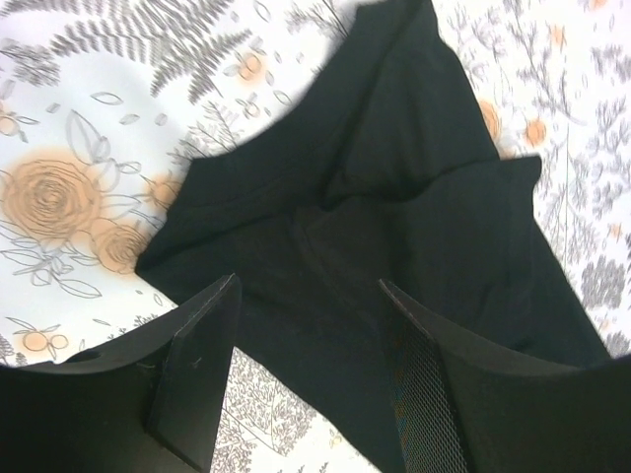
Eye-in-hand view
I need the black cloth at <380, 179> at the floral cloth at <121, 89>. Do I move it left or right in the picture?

left

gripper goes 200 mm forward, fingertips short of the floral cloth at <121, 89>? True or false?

false

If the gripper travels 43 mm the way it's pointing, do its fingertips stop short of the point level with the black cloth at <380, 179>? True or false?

true

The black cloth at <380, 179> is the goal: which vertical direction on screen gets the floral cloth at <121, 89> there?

down

